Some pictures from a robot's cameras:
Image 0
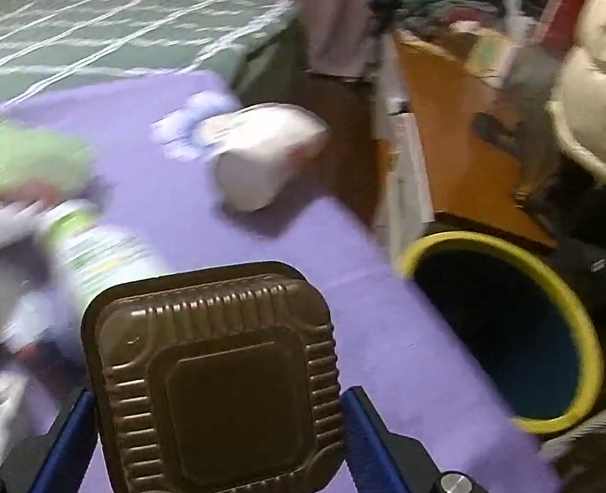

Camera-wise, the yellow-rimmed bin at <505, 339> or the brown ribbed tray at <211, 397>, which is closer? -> I'd say the brown ribbed tray.
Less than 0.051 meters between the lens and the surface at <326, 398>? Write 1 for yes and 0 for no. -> 0
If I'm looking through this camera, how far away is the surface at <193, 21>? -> The surface at <193, 21> sits about 1.476 meters away.
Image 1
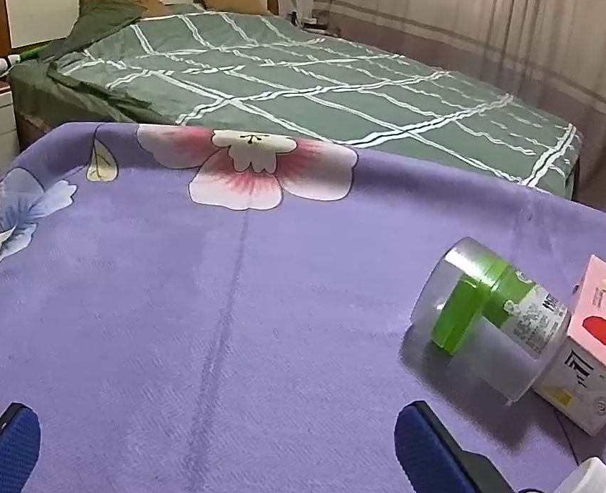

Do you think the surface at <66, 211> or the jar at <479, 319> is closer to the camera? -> The nearer one is the jar at <479, 319>.
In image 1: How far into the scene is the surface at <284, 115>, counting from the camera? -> Approximately 1.017 meters.
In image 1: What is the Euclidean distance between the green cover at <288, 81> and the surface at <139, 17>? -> Roughly 0.876 meters in a straight line.
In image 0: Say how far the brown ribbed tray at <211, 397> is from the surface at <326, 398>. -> Estimated: 0.029 meters.
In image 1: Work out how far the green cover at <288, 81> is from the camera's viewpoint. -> Approximately 1.350 meters.
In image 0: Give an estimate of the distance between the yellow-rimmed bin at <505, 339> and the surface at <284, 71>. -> It comes to 1.524 meters.
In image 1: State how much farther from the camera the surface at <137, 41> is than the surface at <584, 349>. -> Close to 1.374 meters.
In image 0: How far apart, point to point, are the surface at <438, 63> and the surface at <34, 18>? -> Estimated: 1.781 meters.
